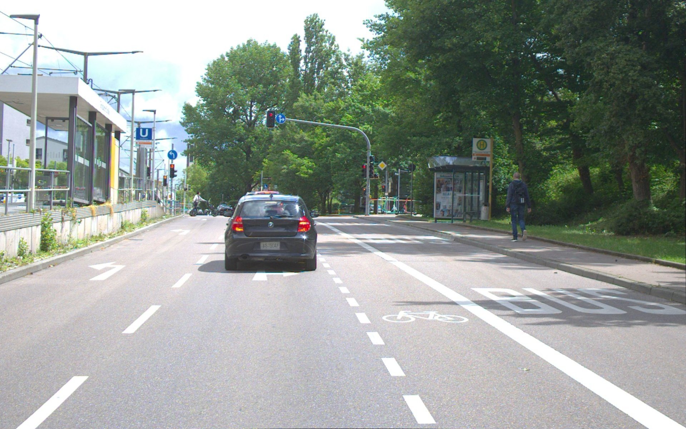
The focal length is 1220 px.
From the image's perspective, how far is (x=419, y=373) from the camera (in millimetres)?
10173

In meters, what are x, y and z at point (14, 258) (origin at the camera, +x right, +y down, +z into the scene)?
(-5.66, 0.83, 21.23)

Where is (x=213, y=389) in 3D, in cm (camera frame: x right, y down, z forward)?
(-98, 137, 944)

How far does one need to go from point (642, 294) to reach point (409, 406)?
1069 centimetres

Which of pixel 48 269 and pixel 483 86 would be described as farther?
pixel 483 86

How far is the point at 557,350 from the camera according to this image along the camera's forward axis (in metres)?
11.8

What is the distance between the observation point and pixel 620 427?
7934 millimetres

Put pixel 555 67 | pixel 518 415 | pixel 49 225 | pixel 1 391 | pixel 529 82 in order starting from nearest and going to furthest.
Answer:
pixel 518 415 < pixel 1 391 < pixel 49 225 < pixel 529 82 < pixel 555 67

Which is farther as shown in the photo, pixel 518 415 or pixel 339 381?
pixel 339 381

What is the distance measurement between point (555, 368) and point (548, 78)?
39.3m

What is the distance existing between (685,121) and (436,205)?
3182 cm

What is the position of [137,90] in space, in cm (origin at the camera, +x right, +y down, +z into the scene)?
(-738, -430, 4431)

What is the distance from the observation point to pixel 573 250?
96.9ft

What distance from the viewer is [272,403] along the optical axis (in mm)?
8831

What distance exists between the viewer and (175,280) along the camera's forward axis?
20.3m

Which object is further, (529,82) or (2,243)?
(529,82)

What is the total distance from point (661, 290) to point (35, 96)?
17380 millimetres

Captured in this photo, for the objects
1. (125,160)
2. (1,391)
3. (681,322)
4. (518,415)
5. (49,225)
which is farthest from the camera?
(125,160)

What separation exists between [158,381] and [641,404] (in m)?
3.70

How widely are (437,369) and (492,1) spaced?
44.7 m

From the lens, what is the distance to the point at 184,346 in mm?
11869

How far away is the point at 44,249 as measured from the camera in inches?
975

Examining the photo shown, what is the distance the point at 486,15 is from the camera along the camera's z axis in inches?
1789
